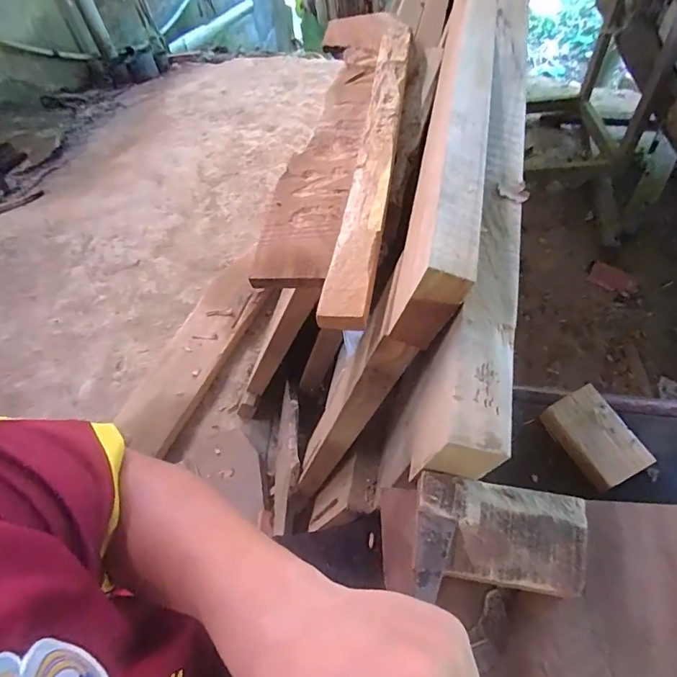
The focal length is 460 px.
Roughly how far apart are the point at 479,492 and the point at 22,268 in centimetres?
166.7

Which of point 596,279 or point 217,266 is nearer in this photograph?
point 596,279

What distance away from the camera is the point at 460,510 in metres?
0.301

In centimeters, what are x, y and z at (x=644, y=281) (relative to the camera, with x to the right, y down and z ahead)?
(83.7, -15.4, 125.3)

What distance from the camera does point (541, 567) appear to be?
0.280 metres

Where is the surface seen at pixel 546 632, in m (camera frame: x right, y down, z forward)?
(0.129, 0.182, 0.284)

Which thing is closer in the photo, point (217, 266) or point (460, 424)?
point (460, 424)

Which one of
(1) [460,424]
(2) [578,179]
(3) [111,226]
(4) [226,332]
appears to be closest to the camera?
(1) [460,424]

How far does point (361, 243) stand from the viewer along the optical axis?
1.426 ft

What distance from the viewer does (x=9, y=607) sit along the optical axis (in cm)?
17.5

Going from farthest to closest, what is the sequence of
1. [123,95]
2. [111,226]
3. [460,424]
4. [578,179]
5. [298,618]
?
1. [123,95]
2. [111,226]
3. [578,179]
4. [460,424]
5. [298,618]

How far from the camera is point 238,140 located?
1818 millimetres

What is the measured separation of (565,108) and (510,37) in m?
1.365

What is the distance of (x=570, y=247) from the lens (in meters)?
1.333

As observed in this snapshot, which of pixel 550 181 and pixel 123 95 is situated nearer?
pixel 550 181

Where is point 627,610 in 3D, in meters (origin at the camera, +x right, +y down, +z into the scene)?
(0.179, 0.168, 0.283)

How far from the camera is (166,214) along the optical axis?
1.576 meters

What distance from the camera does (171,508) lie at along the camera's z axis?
0.276m

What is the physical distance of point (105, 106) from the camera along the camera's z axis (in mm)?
2379

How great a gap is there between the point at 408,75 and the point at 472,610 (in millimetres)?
644

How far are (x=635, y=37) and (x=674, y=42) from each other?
0.090 m

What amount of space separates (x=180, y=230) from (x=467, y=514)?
1.443 metres

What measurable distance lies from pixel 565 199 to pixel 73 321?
1.529 meters
